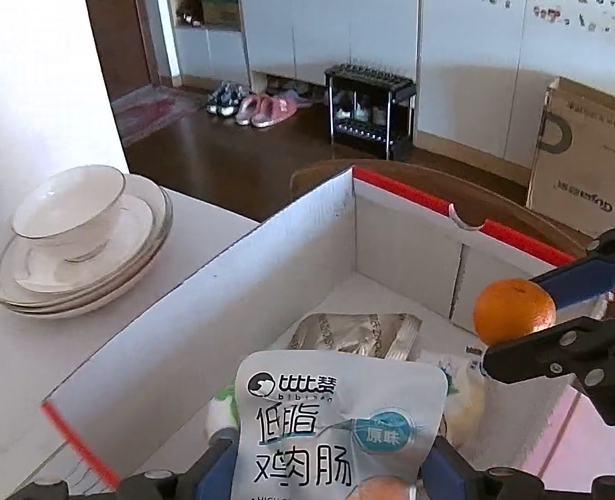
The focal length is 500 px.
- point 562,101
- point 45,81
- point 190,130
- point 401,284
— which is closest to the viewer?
point 401,284

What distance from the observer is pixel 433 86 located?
6.336 ft

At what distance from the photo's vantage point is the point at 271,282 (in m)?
0.36

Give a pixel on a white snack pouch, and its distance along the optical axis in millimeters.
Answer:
[329,473], 134 millimeters

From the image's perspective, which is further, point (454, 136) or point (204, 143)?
point (204, 143)

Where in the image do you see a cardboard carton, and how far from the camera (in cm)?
[597,157], 143.2 cm

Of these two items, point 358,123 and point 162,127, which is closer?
point 358,123

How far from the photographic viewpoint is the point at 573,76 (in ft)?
4.95

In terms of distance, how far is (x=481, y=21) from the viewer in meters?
1.63

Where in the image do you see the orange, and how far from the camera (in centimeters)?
[513, 310], 19.1 centimeters

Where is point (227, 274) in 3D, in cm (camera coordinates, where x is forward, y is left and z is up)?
(32.3, 5.1, -1.5)

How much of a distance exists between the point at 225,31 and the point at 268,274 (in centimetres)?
253.8

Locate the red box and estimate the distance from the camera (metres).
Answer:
(268, 258), 0.350 metres

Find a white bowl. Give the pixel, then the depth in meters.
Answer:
[80, 244], 0.422 meters

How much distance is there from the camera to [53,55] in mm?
1045

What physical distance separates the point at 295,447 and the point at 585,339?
0.330ft

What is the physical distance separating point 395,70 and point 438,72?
204 mm

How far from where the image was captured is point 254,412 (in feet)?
0.49

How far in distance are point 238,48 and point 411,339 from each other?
2.54 meters

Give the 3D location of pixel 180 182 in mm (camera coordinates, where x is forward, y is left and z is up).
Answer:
(2102, 542, 298)

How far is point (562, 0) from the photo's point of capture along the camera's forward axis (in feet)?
4.54

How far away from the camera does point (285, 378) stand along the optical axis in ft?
0.51
